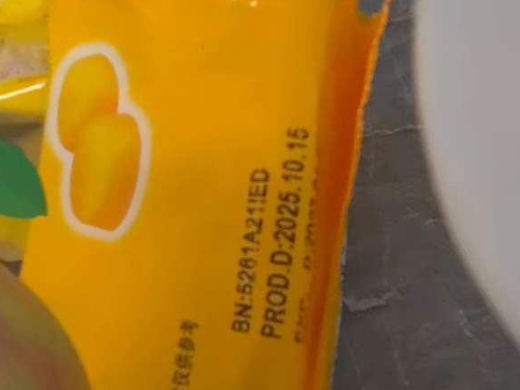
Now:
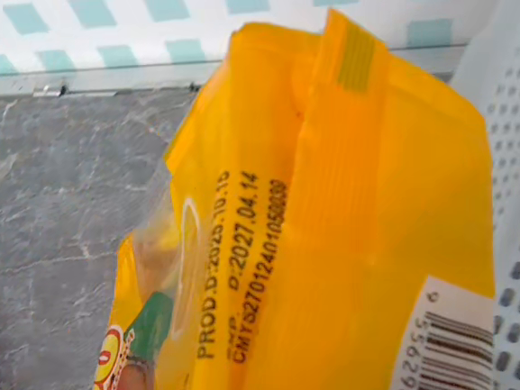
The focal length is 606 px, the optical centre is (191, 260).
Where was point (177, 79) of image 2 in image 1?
out of view
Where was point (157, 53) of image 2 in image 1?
out of view
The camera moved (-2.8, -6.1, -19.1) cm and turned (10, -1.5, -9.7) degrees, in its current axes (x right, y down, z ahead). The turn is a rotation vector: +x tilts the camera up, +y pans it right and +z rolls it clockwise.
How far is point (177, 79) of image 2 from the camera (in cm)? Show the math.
Match in image 1: out of view, so can't triangulate
Depth ≈ 48.6 cm
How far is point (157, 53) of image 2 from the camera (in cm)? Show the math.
Match in image 1: out of view, so can't triangulate
Depth ≈ 49.4 cm
